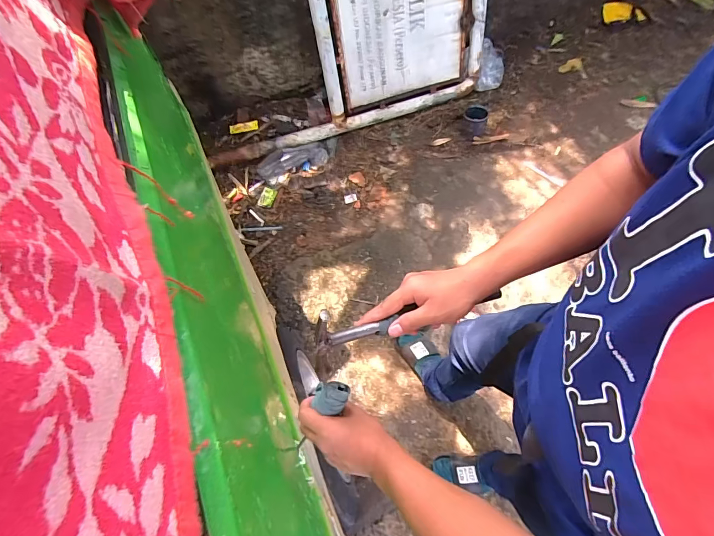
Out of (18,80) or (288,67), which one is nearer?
(18,80)

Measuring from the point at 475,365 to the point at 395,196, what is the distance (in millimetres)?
909

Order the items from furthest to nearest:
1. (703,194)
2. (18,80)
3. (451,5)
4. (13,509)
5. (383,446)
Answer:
(451,5) > (383,446) > (18,80) > (703,194) > (13,509)

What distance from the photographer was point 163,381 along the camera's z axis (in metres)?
0.337

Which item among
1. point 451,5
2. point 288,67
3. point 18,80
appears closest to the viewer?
point 18,80

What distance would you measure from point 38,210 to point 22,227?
30mm

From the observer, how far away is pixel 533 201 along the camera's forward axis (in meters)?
1.487

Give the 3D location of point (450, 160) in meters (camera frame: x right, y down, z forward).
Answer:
(0.379, -0.438, 1.566)

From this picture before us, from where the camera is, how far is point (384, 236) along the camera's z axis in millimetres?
1462

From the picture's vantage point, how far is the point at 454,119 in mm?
1654

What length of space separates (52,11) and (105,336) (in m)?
0.441

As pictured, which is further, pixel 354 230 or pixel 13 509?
pixel 354 230

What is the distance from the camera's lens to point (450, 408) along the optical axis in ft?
3.988

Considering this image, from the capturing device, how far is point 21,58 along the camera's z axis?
0.366 meters

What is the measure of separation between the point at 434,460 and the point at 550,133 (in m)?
1.337

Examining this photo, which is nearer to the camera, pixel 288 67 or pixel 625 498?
pixel 625 498

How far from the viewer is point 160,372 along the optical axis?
33.9 centimetres

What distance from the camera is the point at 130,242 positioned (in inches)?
15.73

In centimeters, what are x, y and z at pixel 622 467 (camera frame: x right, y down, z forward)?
(17.9, 13.4, 25.9)

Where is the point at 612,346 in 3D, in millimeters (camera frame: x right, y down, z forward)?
(184, 57, 277)

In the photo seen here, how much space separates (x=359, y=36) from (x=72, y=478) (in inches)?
60.10

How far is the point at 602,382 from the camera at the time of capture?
0.296 m

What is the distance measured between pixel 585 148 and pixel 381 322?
152.9 centimetres
